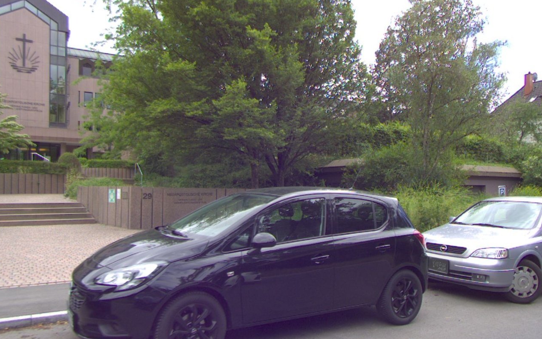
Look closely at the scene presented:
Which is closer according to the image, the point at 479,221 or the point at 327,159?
the point at 479,221

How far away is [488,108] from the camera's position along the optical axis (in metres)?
15.9

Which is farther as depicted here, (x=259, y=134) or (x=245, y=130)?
(x=259, y=134)

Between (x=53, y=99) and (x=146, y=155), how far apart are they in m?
22.3

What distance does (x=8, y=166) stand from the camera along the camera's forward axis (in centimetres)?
1903

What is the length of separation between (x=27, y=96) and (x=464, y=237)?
4350 cm

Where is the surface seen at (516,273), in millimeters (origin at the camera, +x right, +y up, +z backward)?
(3382, -1381, -5785)

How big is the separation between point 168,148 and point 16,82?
106 ft

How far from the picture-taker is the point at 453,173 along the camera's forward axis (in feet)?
69.8

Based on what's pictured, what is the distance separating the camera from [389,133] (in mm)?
20678

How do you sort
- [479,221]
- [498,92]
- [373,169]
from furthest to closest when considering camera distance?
1. [373,169]
2. [498,92]
3. [479,221]

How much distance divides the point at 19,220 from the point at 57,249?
234 inches

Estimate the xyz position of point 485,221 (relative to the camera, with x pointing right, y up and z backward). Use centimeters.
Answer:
(334, -78, -655)

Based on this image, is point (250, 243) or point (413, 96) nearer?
point (250, 243)

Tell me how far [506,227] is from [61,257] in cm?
719

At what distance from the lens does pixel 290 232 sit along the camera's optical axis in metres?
4.68

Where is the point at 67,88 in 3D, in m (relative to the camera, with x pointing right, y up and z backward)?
(-21.56, 8.27, -44.56)

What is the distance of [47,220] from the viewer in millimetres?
12930

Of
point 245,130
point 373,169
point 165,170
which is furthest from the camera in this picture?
point 165,170

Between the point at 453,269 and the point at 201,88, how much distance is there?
9391 millimetres

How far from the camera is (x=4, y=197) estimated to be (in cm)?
1368

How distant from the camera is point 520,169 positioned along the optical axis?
28.9 meters

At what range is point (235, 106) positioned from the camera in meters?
12.1
